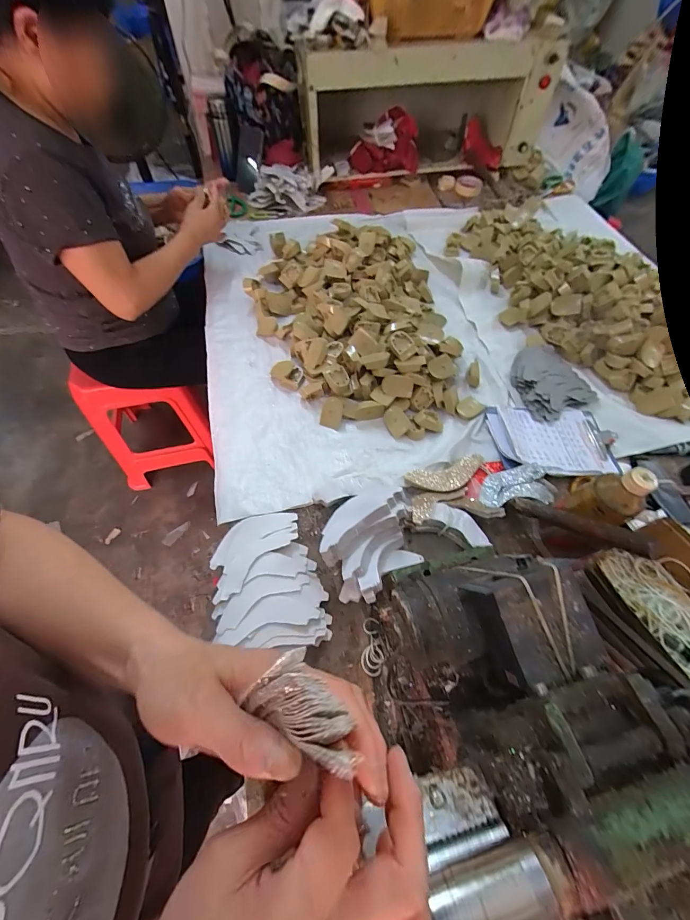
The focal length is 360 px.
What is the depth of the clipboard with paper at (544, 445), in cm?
64.6
